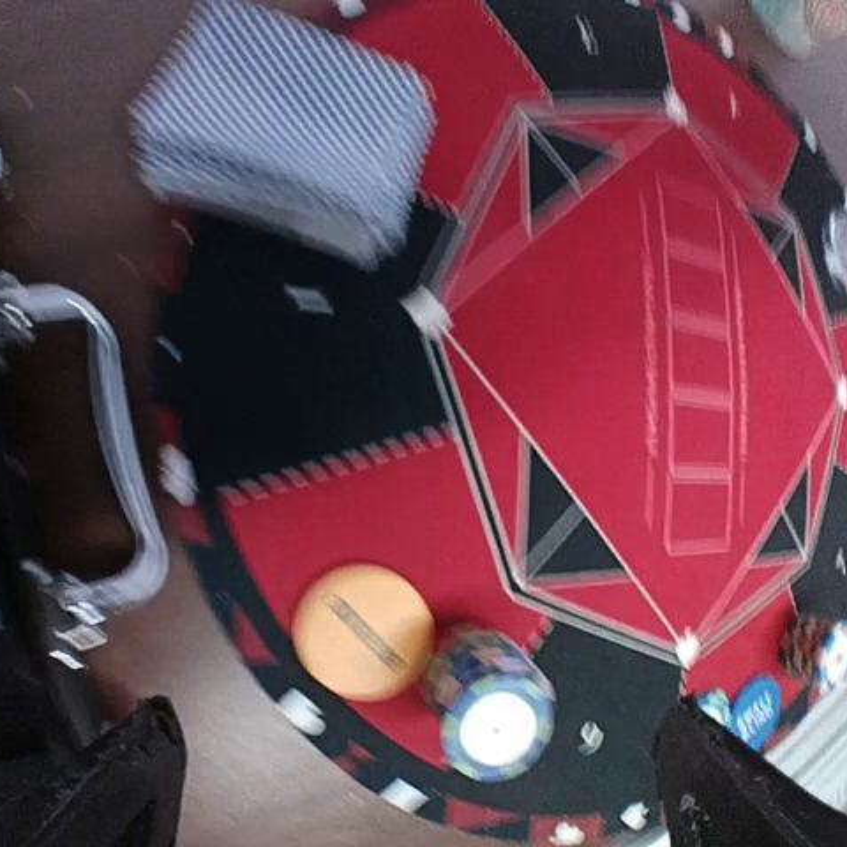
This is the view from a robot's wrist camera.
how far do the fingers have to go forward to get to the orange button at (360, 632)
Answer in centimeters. Moving straight along its axis, the tool tip reaches the level of the orange button at (360, 632) after 9.3 centimeters.
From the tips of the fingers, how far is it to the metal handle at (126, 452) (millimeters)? The metal handle at (126, 452) lies roughly 136 millimeters from the fingertips.
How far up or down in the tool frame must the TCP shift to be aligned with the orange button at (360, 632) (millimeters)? The up/down offset of the orange button at (360, 632) from the tool axis, in the tool frame, is 61 millimeters down.
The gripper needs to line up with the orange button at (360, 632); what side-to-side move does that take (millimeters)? In the left-right direction, the orange button at (360, 632) is displaced from the claw by 22 millimeters left.
